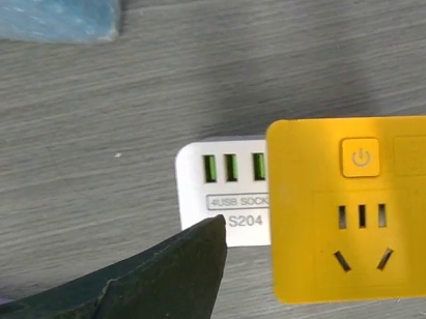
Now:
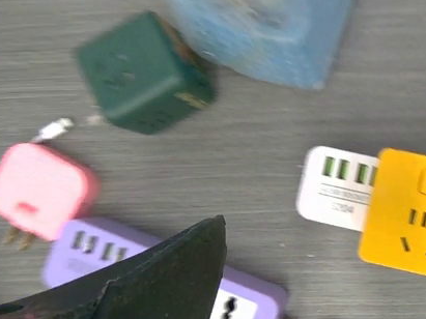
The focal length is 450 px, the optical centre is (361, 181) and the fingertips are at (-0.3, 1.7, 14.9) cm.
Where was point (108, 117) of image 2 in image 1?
out of view
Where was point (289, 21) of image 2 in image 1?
out of view
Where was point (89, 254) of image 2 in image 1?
out of view
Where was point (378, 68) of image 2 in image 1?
out of view
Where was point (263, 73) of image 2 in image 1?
[4, 29]
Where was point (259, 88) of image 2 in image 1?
[25, 52]
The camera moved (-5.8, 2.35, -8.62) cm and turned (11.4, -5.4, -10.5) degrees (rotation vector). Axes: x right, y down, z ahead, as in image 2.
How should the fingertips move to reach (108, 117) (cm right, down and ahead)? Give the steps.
Match in image 1: out of view, so can't triangulate
Depth ≈ 27.6 cm
Right of the camera ≈ -15.7 cm
Down from the camera ≈ -4.0 cm
Offset = (right, down, depth) - fingertips = (-15.7, -4.0, 27.6) - (-0.3, 1.7, 14.9) = (-15.4, -5.7, 12.7) cm
Between the fingers? no
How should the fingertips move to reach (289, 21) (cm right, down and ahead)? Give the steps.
Match in image 1: out of view, so can't triangulate
Depth ≈ 25.1 cm
Right of the camera = (x - centre x) · depth / focal length = (289 - 361) · 25.1 / 450 = -4.0 cm
Down from the camera = (y - centre y) · depth / focal length = (21 - 181) · 25.1 / 450 = -8.9 cm
Offset = (right, down, depth) - fingertips = (-4.0, -8.9, 25.1) - (-0.3, 1.7, 14.9) = (-3.7, -10.6, 10.2) cm
Between the fingers? no
